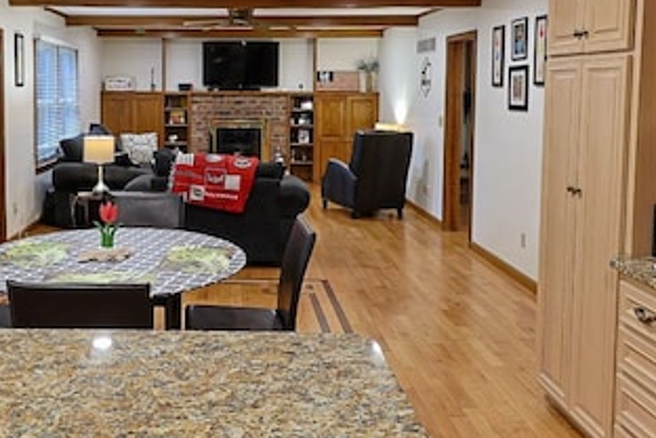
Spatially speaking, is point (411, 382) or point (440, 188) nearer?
point (411, 382)

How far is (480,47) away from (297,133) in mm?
4631

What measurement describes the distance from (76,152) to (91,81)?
8.02 feet

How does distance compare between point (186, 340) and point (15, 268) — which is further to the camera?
point (15, 268)

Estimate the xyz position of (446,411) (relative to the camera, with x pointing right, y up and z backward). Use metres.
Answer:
(0.52, -0.86, -3.50)

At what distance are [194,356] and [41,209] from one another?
6.51m

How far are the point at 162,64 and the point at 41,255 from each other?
8335 mm

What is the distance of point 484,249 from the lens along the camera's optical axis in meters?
6.62

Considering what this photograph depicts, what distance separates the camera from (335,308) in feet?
16.4

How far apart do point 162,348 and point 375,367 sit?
1.44ft

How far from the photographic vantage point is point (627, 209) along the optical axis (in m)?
2.86

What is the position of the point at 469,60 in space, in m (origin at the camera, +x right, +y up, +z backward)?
(1.45, 1.68, -7.74)

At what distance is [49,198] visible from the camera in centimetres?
729

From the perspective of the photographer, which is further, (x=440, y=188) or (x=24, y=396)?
(x=440, y=188)

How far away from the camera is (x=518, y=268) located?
588 cm

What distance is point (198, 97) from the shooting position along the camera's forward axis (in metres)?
10.6

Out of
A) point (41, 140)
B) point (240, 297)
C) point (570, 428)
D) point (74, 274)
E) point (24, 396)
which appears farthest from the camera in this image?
point (41, 140)

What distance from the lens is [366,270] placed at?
6073mm

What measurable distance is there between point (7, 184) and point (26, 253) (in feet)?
12.1

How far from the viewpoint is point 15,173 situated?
6479 millimetres

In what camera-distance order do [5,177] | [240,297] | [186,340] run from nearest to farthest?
[186,340] < [240,297] < [5,177]

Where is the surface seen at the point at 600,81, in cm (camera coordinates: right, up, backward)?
(104, 55, -298)

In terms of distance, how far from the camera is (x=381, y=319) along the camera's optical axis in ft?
15.9
